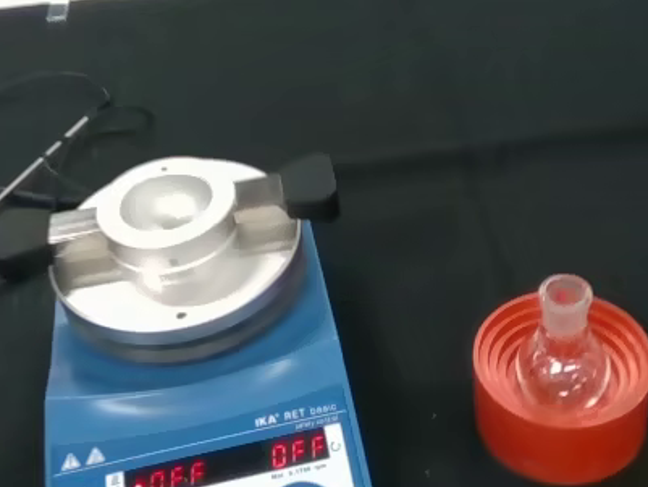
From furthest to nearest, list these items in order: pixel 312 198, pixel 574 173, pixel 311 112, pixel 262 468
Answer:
pixel 311 112 > pixel 574 173 > pixel 312 198 > pixel 262 468

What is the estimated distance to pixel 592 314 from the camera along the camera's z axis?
0.551m

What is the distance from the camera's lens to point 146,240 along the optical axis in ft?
1.742

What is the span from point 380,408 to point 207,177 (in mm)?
167

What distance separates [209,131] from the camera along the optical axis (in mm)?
794

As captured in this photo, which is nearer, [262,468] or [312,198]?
[262,468]

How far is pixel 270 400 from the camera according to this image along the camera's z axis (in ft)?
1.702

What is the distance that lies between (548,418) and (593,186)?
0.245 meters

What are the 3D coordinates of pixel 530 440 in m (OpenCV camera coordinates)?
(0.106, 0.101, 0.512)

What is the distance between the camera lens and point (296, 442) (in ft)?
1.658

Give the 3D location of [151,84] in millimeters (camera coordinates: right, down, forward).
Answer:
(-149, -137, 852)

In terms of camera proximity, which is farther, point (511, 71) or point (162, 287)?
point (511, 71)

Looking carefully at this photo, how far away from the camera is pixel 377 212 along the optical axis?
702 millimetres

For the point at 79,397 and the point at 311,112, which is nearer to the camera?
the point at 79,397

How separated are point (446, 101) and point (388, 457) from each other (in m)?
0.343

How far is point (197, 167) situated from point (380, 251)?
0.518 feet

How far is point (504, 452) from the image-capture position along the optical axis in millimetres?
534

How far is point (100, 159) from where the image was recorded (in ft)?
2.562

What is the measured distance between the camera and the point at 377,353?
606 mm

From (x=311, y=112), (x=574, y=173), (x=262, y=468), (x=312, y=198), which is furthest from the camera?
(x=311, y=112)

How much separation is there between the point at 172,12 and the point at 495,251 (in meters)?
0.447

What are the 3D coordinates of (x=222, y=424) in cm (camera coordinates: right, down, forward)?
(-5.2, 9.3, 51.3)

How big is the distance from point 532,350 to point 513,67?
1.186ft
